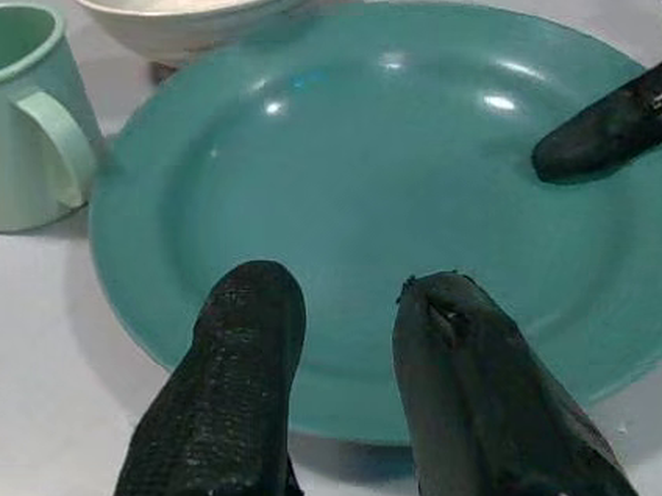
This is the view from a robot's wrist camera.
- What's the camera's distance to the point at <570, 255>? (Unit: mm)
- 246 mm
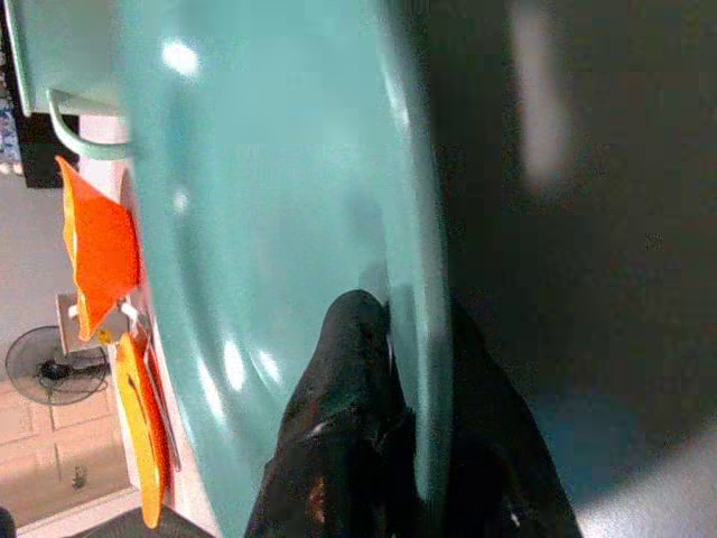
- What's the camera's distance to the point at <552, 122>? (Unit: mm)
- 82 mm
